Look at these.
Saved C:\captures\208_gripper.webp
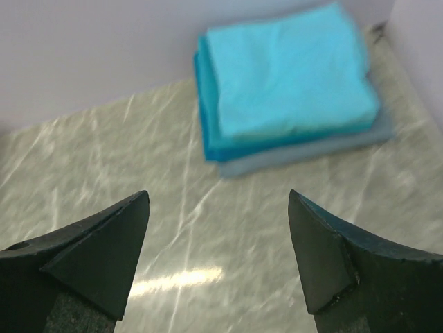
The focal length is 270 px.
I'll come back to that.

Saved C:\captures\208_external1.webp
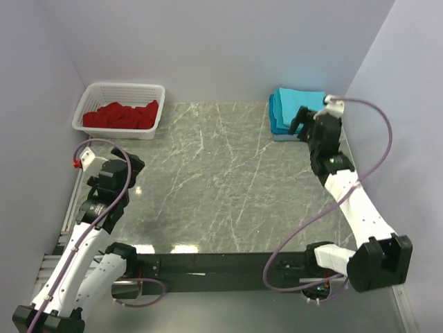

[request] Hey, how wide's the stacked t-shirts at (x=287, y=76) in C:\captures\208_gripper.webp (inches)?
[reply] 9.7
